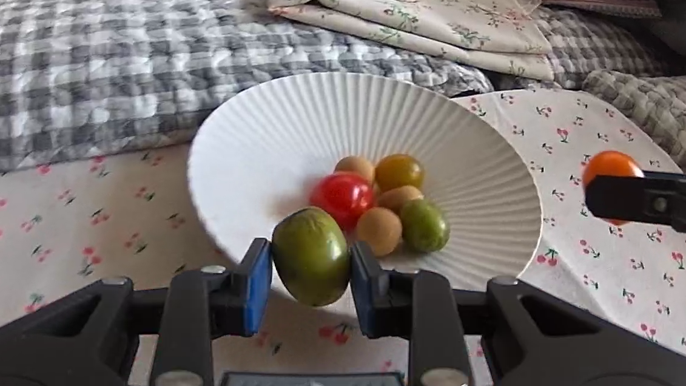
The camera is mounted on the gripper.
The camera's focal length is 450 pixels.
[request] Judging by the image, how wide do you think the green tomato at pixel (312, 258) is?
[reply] about 2.5 cm
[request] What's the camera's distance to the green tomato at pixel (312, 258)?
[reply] about 13.9 cm
